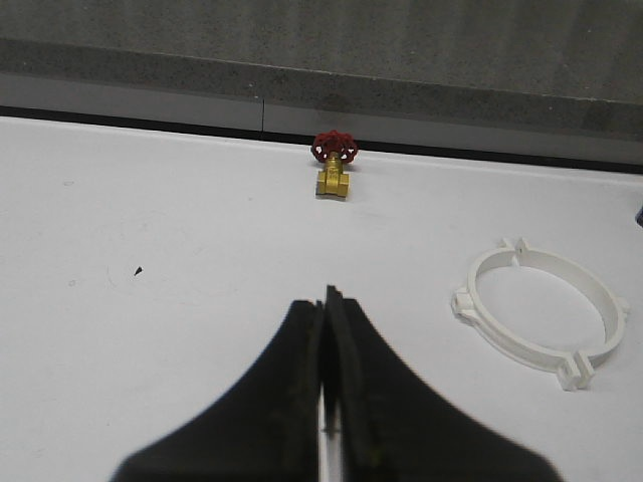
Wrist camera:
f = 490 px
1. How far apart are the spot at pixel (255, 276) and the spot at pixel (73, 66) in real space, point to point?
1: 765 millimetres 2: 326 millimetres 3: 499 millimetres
2
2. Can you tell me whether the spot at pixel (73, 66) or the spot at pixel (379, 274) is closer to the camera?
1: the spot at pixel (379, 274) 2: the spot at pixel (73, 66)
1
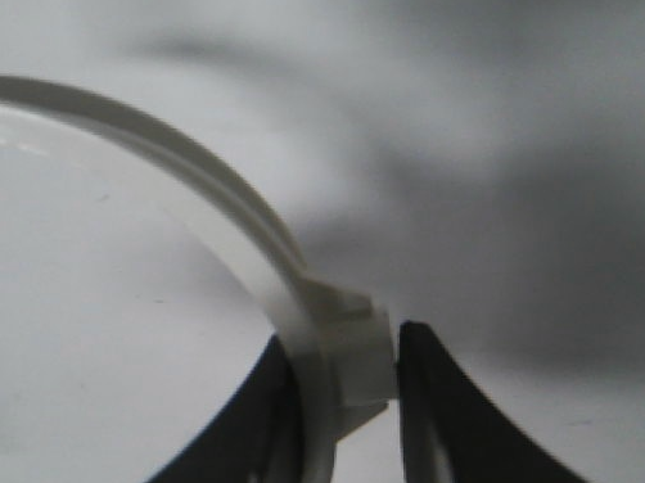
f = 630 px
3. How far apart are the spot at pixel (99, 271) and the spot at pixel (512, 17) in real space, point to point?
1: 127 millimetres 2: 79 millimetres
1
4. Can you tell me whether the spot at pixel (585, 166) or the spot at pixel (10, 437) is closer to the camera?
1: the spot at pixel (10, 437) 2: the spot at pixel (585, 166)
2
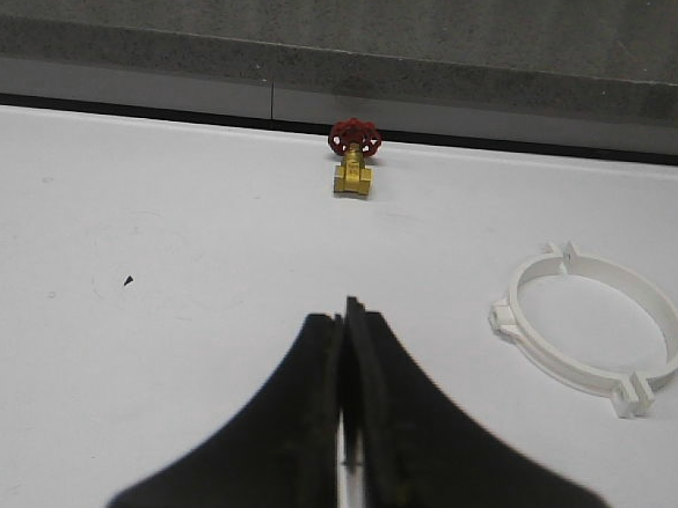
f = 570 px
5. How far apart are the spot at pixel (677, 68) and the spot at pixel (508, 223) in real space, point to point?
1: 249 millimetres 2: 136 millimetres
1
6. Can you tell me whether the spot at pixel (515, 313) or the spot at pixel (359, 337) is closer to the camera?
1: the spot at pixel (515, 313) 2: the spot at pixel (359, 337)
2
